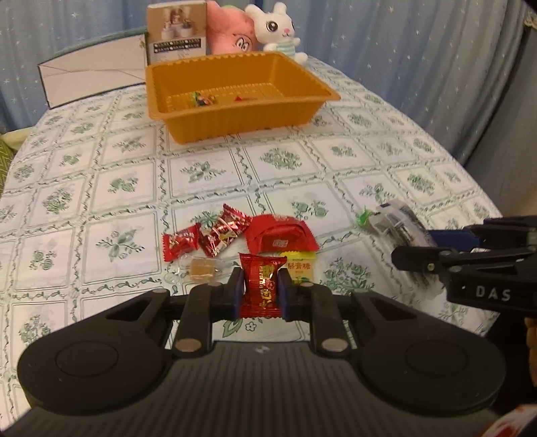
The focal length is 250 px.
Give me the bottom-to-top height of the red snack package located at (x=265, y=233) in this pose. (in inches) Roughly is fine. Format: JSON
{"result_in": 1}
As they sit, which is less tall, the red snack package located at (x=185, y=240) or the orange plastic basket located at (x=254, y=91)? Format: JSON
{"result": "red snack package"}
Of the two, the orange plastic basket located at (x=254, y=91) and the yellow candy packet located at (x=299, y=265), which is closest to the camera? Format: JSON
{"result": "yellow candy packet"}
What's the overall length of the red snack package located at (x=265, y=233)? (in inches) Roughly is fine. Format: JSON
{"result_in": 2}
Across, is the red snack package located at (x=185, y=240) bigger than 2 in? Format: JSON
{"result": false}
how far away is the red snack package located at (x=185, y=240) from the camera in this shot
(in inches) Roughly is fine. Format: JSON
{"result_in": 8}
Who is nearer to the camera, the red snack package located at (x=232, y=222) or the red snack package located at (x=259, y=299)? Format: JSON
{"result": "red snack package located at (x=259, y=299)"}
